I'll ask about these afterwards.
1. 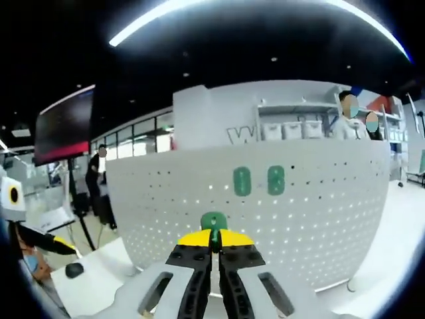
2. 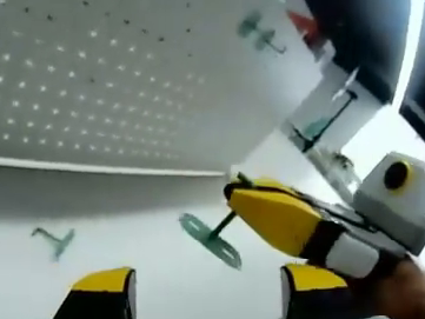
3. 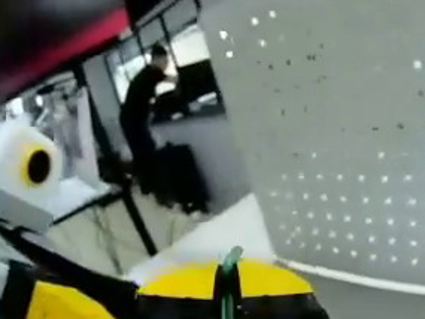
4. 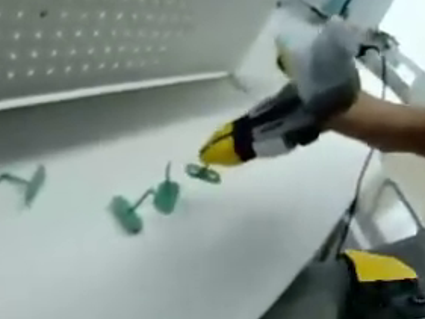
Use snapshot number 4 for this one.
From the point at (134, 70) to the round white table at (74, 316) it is thirty-five centimetres.
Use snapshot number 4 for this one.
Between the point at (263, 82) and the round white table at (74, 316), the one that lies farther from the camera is the point at (263, 82).
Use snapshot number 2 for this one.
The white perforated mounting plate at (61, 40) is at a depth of nineteen centimetres.
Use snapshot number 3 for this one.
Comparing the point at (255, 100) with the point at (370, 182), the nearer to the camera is the point at (370, 182).
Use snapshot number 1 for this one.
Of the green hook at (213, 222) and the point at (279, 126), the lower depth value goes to the green hook at (213, 222).
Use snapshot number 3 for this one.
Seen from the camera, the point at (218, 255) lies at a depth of fifty-four centimetres.
